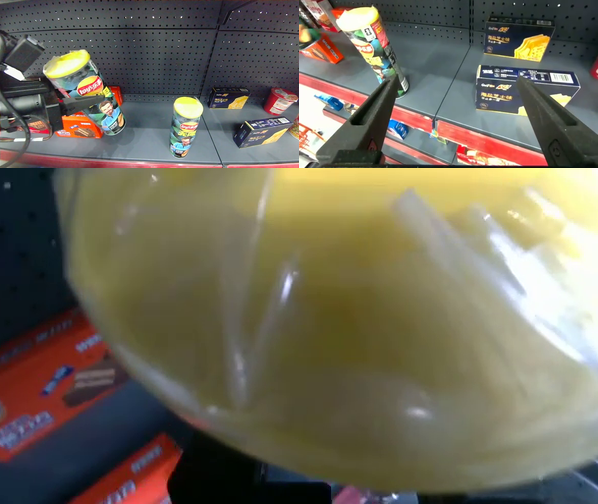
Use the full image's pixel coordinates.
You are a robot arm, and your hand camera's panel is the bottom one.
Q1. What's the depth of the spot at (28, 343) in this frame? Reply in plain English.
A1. Somewhere near 0.308 m.

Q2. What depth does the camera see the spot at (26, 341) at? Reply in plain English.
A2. About 0.310 m.

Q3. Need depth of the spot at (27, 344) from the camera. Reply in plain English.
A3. 0.308 m, roughly.

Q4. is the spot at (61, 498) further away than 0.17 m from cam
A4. yes

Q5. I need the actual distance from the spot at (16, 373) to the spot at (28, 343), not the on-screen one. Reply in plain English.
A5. About 0.029 m, straight-line.

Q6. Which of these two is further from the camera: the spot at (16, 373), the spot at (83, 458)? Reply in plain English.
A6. That's the spot at (83, 458).

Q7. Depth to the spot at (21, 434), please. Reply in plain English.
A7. Around 0.341 m.

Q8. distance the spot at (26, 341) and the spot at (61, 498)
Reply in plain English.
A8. 0.157 m or so.

